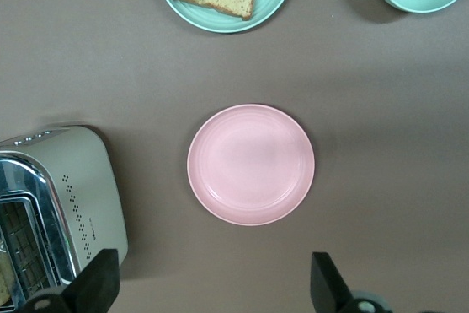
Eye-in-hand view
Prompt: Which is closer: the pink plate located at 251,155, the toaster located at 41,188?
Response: the toaster

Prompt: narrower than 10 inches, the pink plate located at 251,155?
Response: yes

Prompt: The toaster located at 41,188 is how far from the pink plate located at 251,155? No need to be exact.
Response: 0.29 meters

